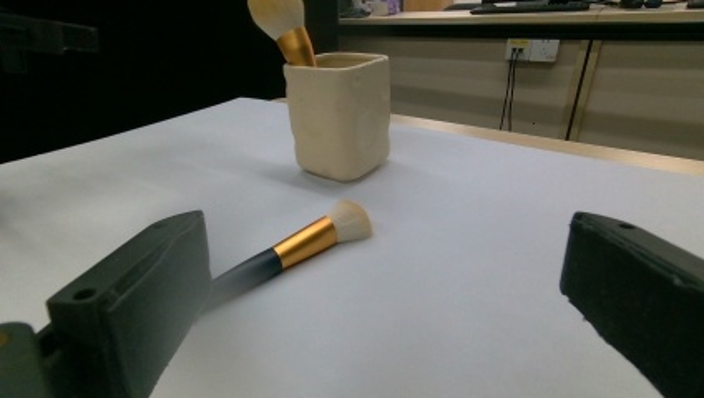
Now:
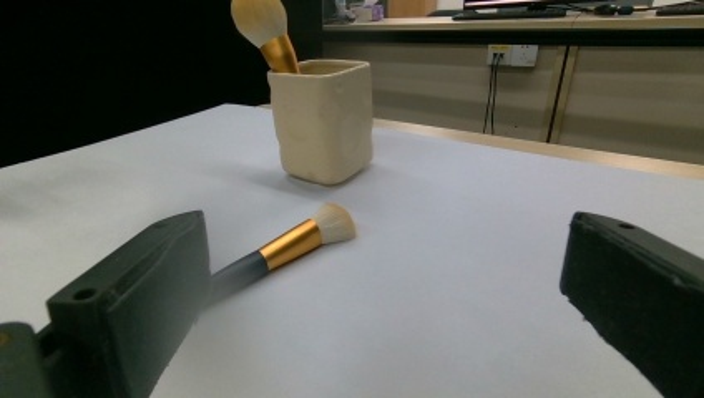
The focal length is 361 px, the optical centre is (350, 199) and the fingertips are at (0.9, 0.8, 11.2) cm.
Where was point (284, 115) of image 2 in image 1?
[300, 109]
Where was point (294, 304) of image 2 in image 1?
[307, 304]
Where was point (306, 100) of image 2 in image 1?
[322, 94]
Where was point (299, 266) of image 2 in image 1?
[313, 264]
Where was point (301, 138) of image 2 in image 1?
[317, 133]
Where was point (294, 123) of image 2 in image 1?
[310, 118]
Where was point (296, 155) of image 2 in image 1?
[311, 150]
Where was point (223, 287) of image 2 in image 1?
[233, 286]
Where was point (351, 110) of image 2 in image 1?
[368, 104]
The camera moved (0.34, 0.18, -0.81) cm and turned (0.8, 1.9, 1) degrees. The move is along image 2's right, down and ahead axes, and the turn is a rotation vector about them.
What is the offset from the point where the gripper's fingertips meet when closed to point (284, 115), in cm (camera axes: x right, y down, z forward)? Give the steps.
Match in image 1: (300, 109)
Lens distortion: small
Corrected for the turn = (300, 109) rotated by (-0.8, -1.9, -1) degrees = (286, 115)
Shift in x = 286 - 284 = 2 px, too small to triangulate
Depth by eye ≈ 34.2 cm
Right of the camera = (x - centre x) · depth / focal length = (284 - 350) · 34.2 / 361 = -6.3 cm
Down from the camera = (y - centre y) · depth / focal length = (115 - 199) · 34.2 / 361 = -8.0 cm
From the fingertips = (right, down, depth) - fingertips = (-6.3, -8.0, 34.2) - (0.9, 0.8, 11.2) = (-7.2, -8.8, 23.0) cm
Between the fingers? no
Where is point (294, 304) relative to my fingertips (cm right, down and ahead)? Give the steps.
Match in image 1: (307, 304)
Lens distortion: small
Corrected for the turn = (307, 304) rotated by (-0.8, -1.9, -1) degrees = (297, 311)
Shift in y = 311 - 304 = 7 px, too small to triangulate
Depth by eye ≈ 22.8 cm
Right of the camera = (x - centre x) · depth / focal length = (294 - 350) · 22.8 / 361 = -3.5 cm
Down from the camera = (y - centre y) · depth / focal length = (304 - 199) · 22.8 / 361 = 6.6 cm
From the fingertips = (right, down, depth) - fingertips = (-3.5, 6.6, 22.8) - (0.9, 0.8, 11.2) = (-4.4, 5.8, 11.6) cm
Between the fingers? no
